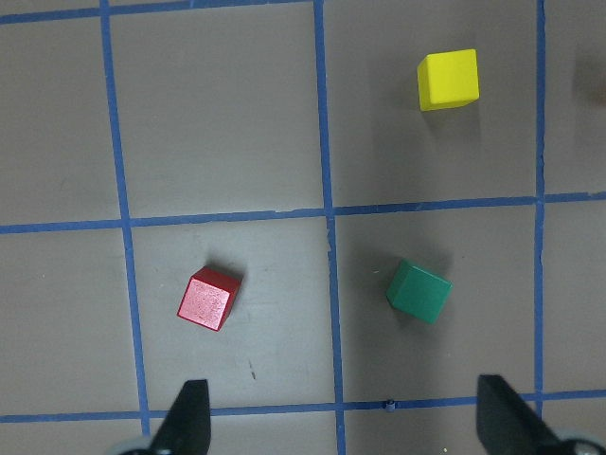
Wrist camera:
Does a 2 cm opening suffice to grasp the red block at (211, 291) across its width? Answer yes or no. No.
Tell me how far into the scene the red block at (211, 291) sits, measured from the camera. 47.2 cm.
